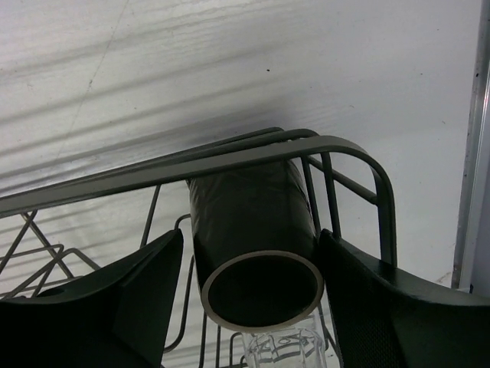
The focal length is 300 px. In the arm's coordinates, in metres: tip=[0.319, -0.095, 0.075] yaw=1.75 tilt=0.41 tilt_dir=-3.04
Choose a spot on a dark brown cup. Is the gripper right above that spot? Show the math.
Dark brown cup: at (256, 230)
Going straight down, the gripper lands at: (248, 225)
Error right in the picture ≈ 0.002 m
Error up in the picture ≈ 0.021 m
Picture right, in the arm's axes = (cos(yaw), sin(yaw)) = (cos(1.75), sin(1.75)) = (-0.178, 0.984)
Picture up, in the arm's axes = (-sin(yaw), cos(yaw)) = (-0.984, -0.178)
Move = error right × picture right + error up × picture up = 0.002 × (-0.178, 0.984) + 0.021 × (-0.984, -0.178) = (-0.021, -0.002) m
Target = tip + move = (0.319, -0.095) + (-0.021, -0.002) = (0.298, -0.097) m
Length of the move = √((-0.021)² + (-0.002)²) = 0.021 m
Lined up (within 0.02 m)? 0.021 ≥ 0.02, so no
